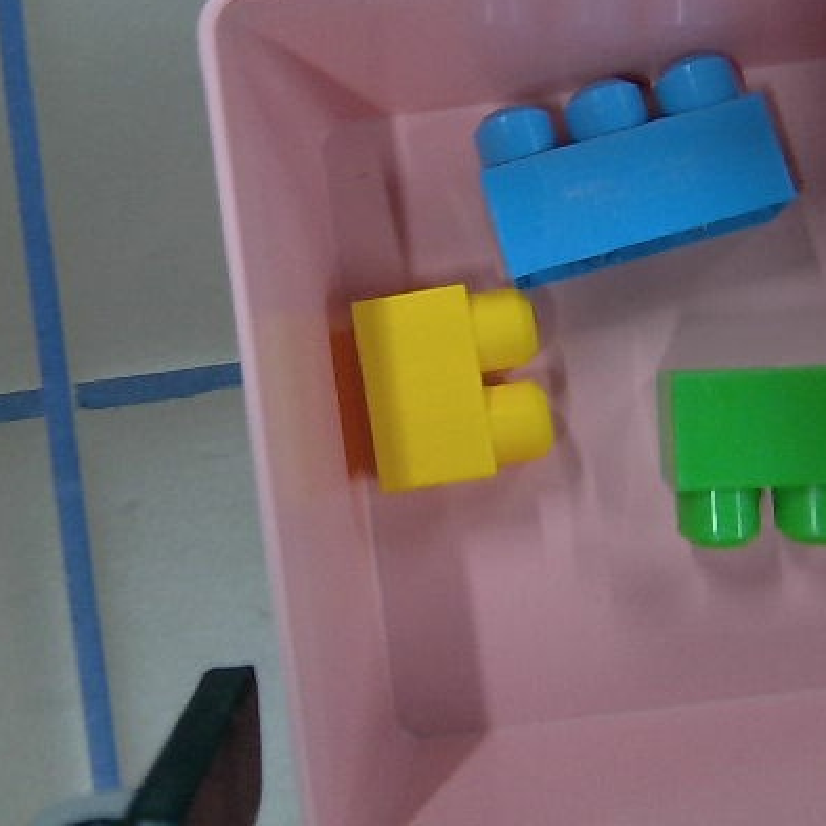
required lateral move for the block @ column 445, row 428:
left
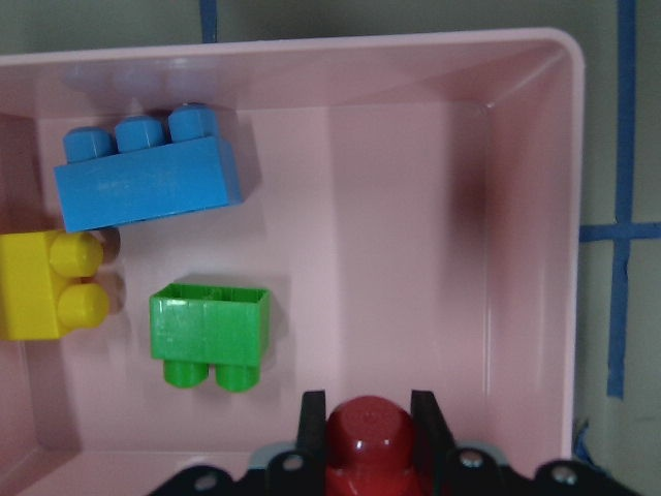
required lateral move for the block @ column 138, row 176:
left
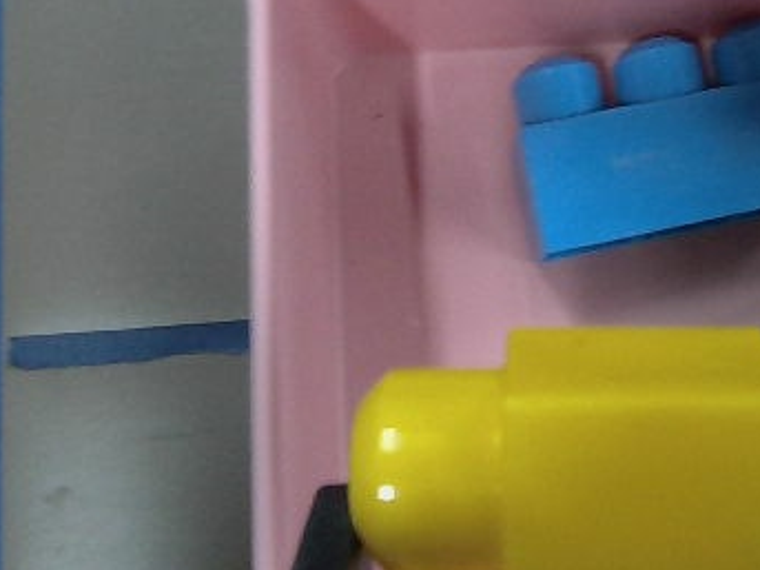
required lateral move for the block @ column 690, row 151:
right
